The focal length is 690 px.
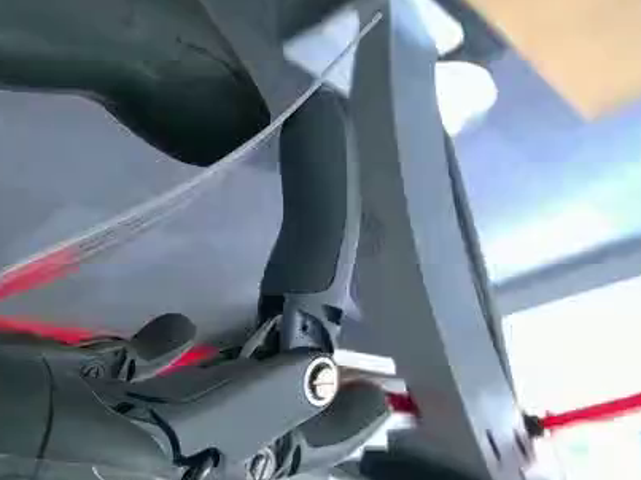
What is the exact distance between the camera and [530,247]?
312.4 centimetres

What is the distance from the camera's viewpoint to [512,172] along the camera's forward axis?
2.39 metres

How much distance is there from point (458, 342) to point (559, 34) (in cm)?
83.5

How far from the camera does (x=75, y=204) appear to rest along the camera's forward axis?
86.83 inches

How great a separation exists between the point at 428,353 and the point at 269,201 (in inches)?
50.98

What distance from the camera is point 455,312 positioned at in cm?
125.8

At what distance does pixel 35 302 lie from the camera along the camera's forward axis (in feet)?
9.68

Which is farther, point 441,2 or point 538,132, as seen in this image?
point 538,132

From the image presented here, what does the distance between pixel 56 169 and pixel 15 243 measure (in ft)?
1.89

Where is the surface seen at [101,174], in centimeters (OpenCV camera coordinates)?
(-66.9, -20.2, 204.2)

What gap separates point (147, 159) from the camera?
2008mm

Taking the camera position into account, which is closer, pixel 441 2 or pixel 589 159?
pixel 441 2

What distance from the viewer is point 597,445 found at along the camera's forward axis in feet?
11.16

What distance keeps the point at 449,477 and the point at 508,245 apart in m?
2.08

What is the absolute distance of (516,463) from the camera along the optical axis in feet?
3.82

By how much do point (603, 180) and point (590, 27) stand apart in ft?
7.45

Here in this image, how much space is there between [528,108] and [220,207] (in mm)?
1044

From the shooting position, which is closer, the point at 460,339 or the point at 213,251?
the point at 460,339

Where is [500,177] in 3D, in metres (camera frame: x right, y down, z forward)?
(0.612, -0.219, 2.410)

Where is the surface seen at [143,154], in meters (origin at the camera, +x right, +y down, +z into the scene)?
(-0.520, -0.251, 1.981)

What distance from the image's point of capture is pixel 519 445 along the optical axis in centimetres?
121.4
